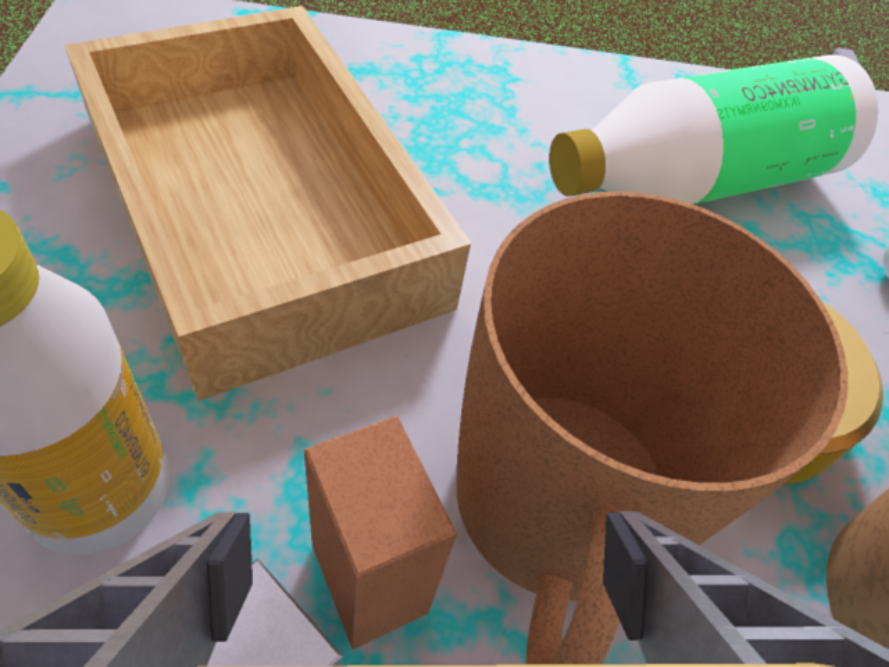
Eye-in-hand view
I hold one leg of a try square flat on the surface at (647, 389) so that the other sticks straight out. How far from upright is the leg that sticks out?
84°.

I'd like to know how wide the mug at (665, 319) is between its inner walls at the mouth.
92 mm.

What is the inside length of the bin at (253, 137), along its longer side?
162 mm.

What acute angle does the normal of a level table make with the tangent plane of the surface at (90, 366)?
25°.

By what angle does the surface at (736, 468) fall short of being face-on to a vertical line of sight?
86°.

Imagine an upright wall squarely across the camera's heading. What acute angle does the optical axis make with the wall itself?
37°.

